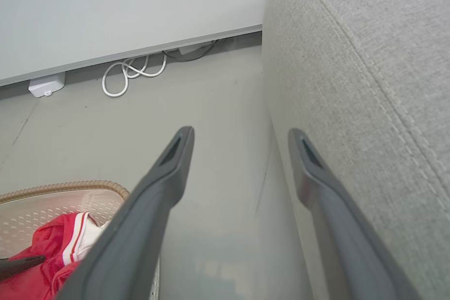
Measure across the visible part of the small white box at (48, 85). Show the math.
True size ≈ 10.2 cm
Opposite edges: (29, 90), (64, 82)
Size in pixels = √((64 − 29)² + (90 − 82)²) = 36 px
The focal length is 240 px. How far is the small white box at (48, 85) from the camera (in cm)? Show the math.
Depth = focal length × true size ÷ size in pixels = 240 × 10.2 ÷ 36 = 68.0 cm
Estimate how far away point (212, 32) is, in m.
0.675
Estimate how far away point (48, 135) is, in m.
0.614
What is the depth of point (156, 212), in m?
0.071
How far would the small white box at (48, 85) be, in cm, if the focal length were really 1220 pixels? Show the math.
Depth = focal length × true size ÷ size in pixels = 1220 × 10.2 ÷ 36 = 345.7 cm
